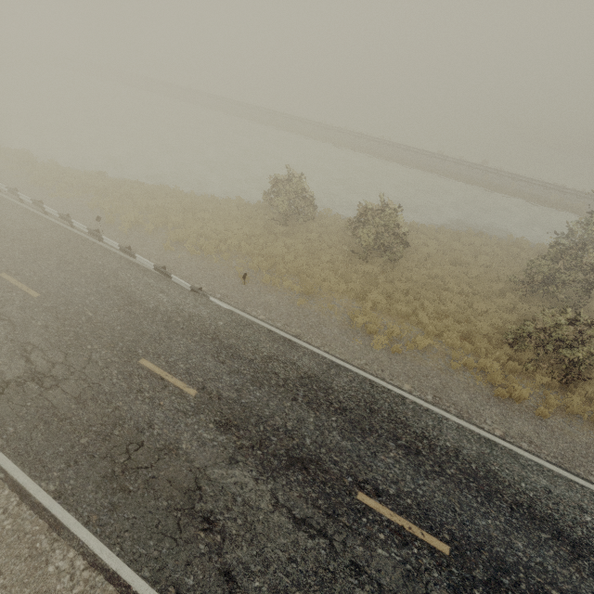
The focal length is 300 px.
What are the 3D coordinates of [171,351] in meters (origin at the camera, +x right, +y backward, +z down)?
(-4.17, -9.85, 1.80)

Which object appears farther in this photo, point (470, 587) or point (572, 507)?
point (572, 507)

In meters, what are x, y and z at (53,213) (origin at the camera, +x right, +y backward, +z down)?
(-11.73, -14.30, -4.00)

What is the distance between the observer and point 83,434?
25.2 ft

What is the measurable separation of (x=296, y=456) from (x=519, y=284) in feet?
47.9

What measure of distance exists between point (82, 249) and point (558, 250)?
72.5 feet

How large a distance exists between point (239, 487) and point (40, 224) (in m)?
15.6

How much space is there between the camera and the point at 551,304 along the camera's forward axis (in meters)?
14.9

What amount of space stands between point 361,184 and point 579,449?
22.6 metres

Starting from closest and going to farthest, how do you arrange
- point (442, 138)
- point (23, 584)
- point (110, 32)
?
point (23, 584), point (442, 138), point (110, 32)

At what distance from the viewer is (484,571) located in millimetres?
6574

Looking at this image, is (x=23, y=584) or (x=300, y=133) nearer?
(x=23, y=584)

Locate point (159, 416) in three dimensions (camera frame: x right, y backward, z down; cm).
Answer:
(-381, -822, 330)

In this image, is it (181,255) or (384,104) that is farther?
(384,104)

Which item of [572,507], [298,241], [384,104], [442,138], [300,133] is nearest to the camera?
[572,507]

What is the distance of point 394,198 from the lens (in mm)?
24453

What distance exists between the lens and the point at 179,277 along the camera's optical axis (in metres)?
13.0

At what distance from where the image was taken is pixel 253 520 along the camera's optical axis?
677 cm

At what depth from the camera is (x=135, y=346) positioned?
9797 mm

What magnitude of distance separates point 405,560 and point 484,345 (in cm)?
846

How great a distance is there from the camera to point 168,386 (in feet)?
29.2

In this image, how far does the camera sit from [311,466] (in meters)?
7.74
